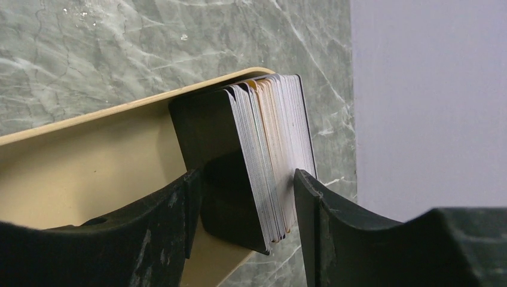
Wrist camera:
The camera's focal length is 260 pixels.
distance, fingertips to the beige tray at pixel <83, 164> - 8.3 cm.
